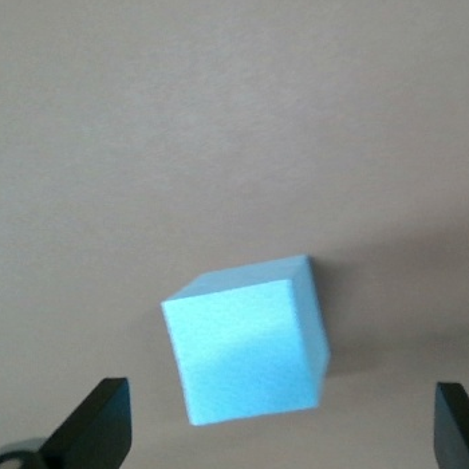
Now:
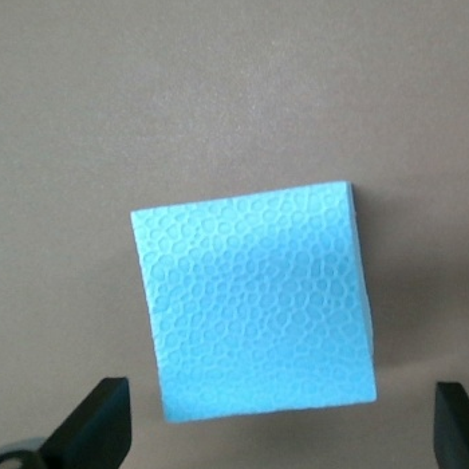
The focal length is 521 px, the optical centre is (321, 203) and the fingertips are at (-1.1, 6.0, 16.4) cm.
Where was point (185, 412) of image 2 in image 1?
[203, 420]
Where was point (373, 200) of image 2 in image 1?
[326, 265]
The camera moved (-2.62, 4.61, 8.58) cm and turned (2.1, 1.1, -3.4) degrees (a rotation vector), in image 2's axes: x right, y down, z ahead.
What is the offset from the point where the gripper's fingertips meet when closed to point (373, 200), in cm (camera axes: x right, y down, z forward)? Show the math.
Match in image 1: (326, 265)
Lens distortion: small
With the camera's turn undone = (326, 265) rotated by (-2.1, -1.1, 3.4) degrees = (312, 284)
Shift in y = 284 − 200 = 84 px
Pixels from centre = 284 − 203 = 81 px
Depth = (focal length × move down − pixels from centre × move ahead) / shift = (521 × 4.61 − 81 × 8.58) / 84 = (2401.81 − 694.98) / 84 = 1706.83 / 84 = 20.3 cm
Right of the camera = (x − centre x) × depth / focal length = (373 − 321) × 20.3 / 521 = 2.0 cm
Down from the camera = (y − centre y) × depth / focal length = (200 − 203) × 20.3 / 521 = -0.1 cm
From the fingertips = (right, down, depth) − fingertips = (2.0, -0.1, 20.3) − (-1.1, 6.0, 16.4) = (3.1, -6.1, 3.9) cm
Would closing now pinch that exact spot? no
